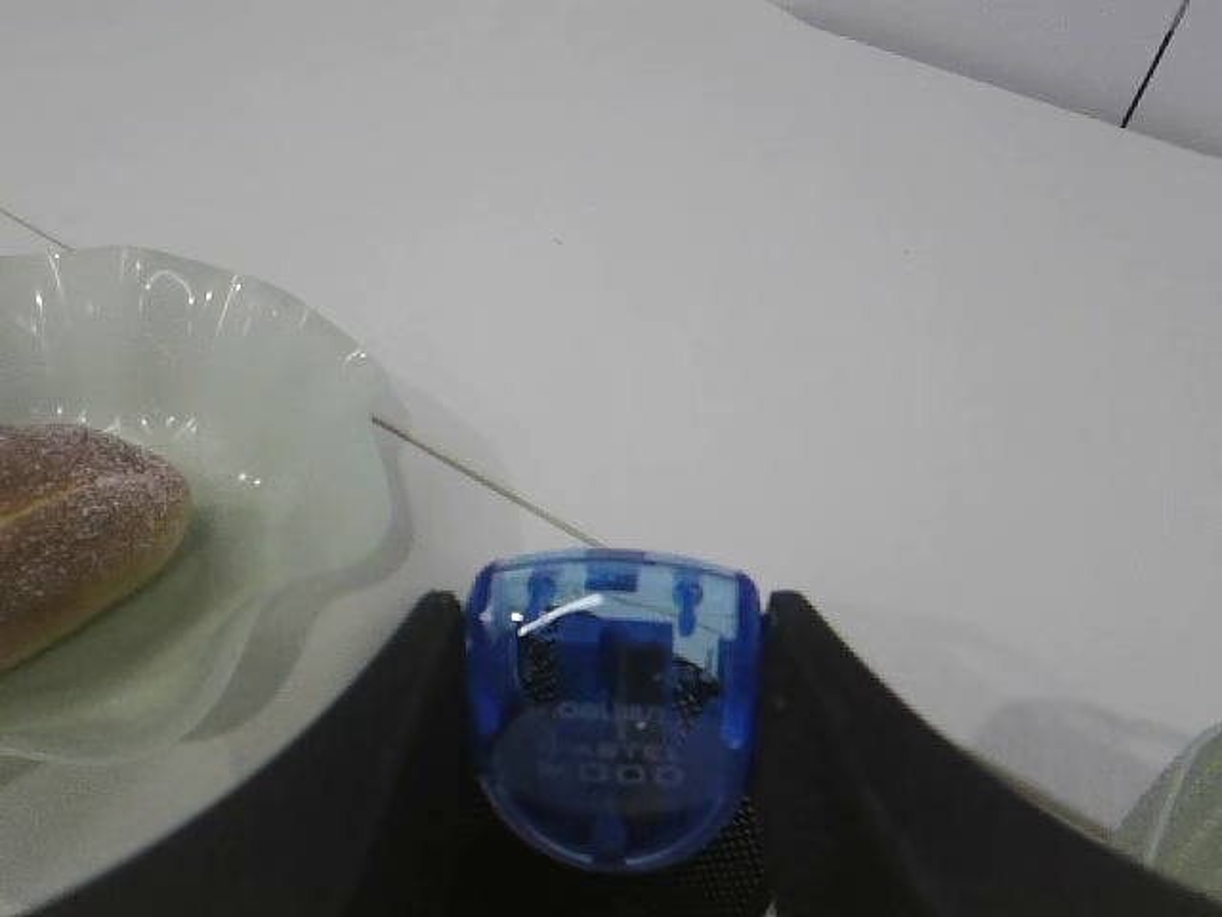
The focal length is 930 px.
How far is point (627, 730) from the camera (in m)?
0.108
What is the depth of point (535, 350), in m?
0.426
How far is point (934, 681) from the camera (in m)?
0.321
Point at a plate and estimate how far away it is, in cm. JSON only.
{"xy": [197, 362], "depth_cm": 34.8}
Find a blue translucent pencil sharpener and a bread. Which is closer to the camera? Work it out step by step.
Blue translucent pencil sharpener: pixel (613, 660), depth ≈ 10.8 cm
Bread: pixel (96, 511), depth ≈ 26.5 cm
Compare the depths: 10.8 < 26.5
Closer to the camera: blue translucent pencil sharpener
